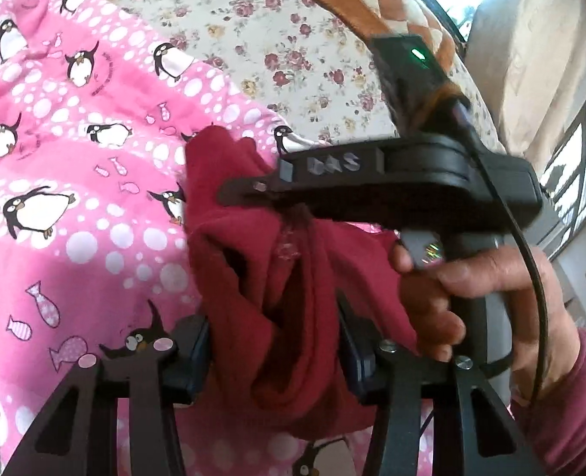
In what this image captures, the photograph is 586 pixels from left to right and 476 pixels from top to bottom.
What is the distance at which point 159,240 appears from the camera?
0.534 ft

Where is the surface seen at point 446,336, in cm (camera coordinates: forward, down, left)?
(10.8, 4.8, -7.6)

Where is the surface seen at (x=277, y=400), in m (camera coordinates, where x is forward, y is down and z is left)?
(0.085, 0.060, 0.005)

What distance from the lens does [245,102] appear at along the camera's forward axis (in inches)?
11.03

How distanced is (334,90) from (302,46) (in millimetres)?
87

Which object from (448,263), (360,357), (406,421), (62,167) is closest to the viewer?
(406,421)

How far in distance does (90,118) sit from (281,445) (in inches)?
12.71

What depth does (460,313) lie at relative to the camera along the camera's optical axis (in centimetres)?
11.1

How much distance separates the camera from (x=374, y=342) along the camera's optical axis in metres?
0.085

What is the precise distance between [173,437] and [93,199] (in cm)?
16.0

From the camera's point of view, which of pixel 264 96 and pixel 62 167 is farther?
pixel 264 96

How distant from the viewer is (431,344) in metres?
0.115

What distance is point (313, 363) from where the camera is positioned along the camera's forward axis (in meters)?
0.087

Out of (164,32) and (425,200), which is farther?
(164,32)

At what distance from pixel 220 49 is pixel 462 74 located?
0.573 m

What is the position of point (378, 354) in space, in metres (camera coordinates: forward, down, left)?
(0.078, 0.038, -0.029)

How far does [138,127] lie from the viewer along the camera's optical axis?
23.8 centimetres

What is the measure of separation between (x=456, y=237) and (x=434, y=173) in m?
0.046

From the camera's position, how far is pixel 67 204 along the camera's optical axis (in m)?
0.121

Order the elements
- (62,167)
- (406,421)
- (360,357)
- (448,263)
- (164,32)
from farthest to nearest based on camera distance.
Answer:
(164,32) → (62,167) → (448,263) → (360,357) → (406,421)

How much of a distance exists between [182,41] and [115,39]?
9.2 cm

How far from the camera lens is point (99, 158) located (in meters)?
0.171

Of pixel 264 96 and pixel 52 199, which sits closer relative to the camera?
pixel 52 199
